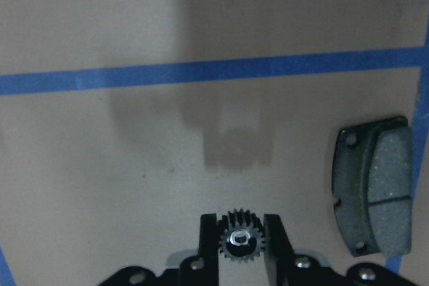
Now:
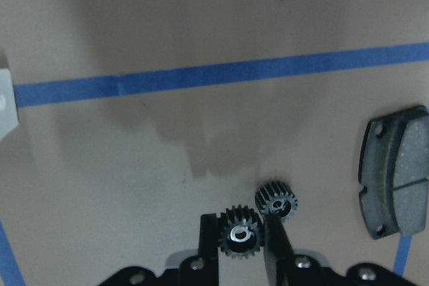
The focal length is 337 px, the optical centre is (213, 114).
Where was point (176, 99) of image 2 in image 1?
[131, 95]
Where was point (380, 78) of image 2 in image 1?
[350, 85]
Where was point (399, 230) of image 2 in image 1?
[380, 250]
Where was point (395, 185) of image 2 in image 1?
[370, 200]
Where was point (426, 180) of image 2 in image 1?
[408, 198]
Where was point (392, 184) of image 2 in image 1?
[367, 199]
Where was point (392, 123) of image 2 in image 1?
[366, 134]
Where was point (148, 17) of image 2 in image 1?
[101, 17]
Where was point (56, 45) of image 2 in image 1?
[19, 41]
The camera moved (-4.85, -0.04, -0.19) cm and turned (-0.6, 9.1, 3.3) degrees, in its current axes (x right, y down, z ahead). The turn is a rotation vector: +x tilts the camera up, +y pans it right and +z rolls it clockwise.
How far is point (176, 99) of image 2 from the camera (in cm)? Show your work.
Match in image 1: (131, 95)
Lens distortion: small
With the camera's turn undone = (131, 95) rotated by (0.6, -9.1, -3.3) degrees = (70, 97)
Shift in x = 70 − 176 = -106 px
Pixels from centre = 70 − 213 = -143 px
Depth = (focal length × move right − pixels from centre × move ahead) / shift = (337 × (-4.85) − (-143) × (-0.19)) / (-106) = (-1634.45 − 27.17) / (-106) = -1661.62 / (-106) = 15.7 cm
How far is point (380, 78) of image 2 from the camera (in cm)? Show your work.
Match in image 1: (350, 85)
Lens distortion: small
With the camera's turn undone = (350, 85) rotated by (0.6, -9.1, -3.3) degrees = (289, 77)
Shift in x = 289 − 380 = -91 px
Pixels from centre = 289 − 213 = 76 px
Depth = (focal length × move right − pixels from centre × move ahead) / shift = (337 × (-4.85) − 76 × (-0.19)) / (-91) = (-1634.45 − (-14.44)) / (-91) = -1620.01 / (-91) = 17.8 cm
